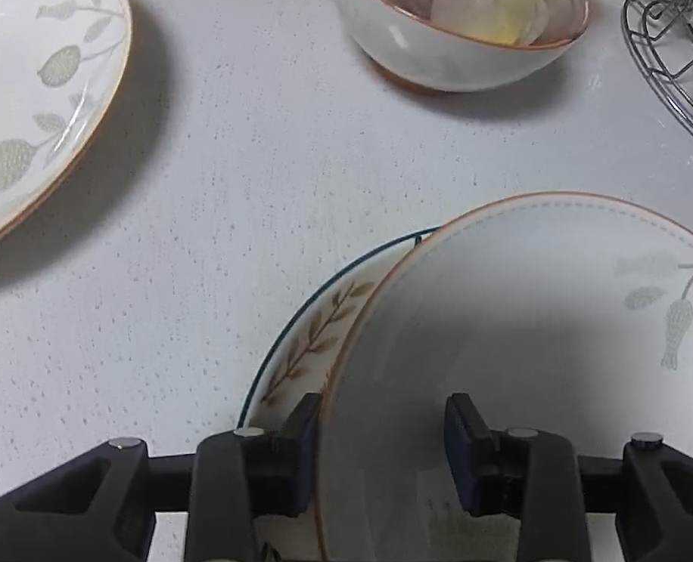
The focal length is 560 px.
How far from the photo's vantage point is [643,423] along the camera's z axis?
0.598ft

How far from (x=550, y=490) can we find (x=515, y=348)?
10.2 cm

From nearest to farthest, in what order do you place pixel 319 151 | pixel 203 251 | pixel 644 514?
1. pixel 644 514
2. pixel 203 251
3. pixel 319 151

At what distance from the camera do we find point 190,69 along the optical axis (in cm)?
23.7

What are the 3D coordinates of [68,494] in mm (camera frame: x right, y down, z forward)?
(-46, 35, 81)

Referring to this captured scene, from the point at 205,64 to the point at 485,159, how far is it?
134mm

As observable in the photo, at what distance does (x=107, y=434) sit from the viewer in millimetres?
174

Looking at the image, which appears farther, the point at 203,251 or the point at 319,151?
the point at 319,151

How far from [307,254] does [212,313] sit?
0.042m

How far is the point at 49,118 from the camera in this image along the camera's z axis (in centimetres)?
20.6

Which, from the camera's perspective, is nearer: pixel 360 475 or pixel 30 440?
pixel 360 475

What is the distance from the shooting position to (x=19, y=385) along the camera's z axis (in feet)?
0.568

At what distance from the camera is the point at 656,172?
0.271m

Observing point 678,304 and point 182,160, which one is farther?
point 182,160

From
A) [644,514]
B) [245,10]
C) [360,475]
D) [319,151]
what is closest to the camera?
[644,514]

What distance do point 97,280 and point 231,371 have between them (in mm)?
60

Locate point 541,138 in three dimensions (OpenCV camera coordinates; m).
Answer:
(0.094, -0.070, 0.261)

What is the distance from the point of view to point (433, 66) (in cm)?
20.6

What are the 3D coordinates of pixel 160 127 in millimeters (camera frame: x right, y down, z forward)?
(-78, -64, 223)

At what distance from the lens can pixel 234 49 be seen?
24.6cm

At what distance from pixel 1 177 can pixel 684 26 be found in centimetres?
39.9

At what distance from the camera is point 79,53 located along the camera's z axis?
0.214 m

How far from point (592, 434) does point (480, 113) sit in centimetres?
15.6
